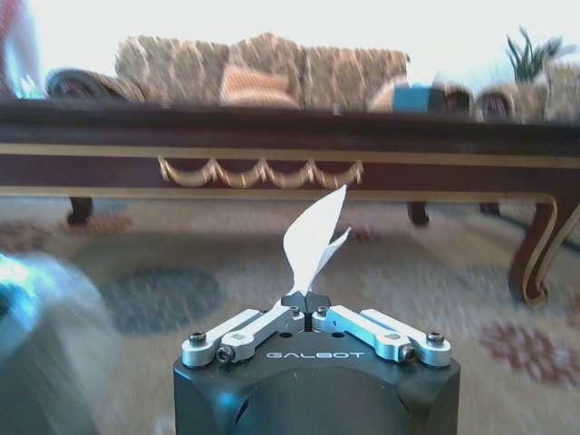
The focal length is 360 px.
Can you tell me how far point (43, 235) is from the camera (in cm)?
138.6

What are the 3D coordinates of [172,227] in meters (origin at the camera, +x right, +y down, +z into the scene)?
(-0.485, 0.033, 1.530)

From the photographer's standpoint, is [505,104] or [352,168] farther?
[505,104]

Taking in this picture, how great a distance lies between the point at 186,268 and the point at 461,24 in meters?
2.890

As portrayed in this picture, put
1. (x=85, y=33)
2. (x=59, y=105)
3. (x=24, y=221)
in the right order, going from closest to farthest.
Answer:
(x=59, y=105) → (x=24, y=221) → (x=85, y=33)

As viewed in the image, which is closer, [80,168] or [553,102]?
[80,168]

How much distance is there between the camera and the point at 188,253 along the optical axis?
4.183ft

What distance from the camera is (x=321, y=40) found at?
8.907 ft

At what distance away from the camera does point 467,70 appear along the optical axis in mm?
2856

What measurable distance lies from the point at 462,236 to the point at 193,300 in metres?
1.207

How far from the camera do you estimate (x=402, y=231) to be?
1595 mm

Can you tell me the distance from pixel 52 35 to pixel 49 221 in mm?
1797

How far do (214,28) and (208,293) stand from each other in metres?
2.323

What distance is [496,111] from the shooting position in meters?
1.824

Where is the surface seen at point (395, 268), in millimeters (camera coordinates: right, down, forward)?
(377, 165, 1213)

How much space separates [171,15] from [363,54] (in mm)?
1427

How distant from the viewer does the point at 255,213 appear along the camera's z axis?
70.49 inches

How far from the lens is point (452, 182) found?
0.860m

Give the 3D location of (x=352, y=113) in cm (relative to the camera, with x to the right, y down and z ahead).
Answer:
(14.2, -22.6, 75.2)

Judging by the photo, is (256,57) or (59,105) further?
(256,57)

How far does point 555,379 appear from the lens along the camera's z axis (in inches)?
28.36

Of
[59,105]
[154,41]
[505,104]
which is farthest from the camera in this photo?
[154,41]

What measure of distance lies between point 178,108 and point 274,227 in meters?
0.924
